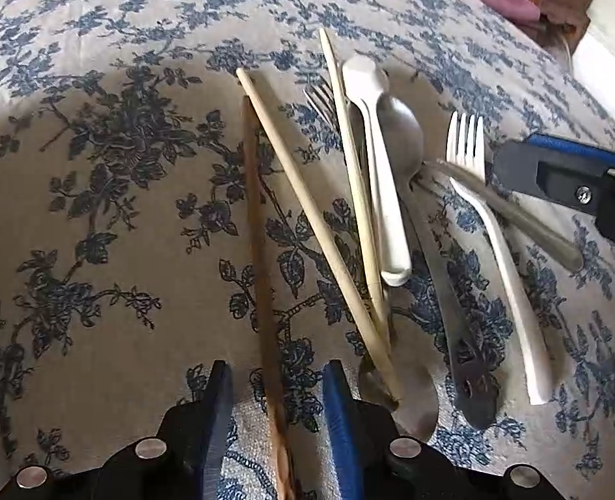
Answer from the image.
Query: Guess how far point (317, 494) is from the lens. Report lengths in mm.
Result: 110
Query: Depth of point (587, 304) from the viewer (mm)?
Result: 175
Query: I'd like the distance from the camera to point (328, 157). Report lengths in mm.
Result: 191
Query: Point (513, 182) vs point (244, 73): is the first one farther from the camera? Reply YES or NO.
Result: NO
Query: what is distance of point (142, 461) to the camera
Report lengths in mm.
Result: 66
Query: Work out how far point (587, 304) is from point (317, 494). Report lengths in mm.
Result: 168
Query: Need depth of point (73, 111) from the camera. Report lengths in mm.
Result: 182
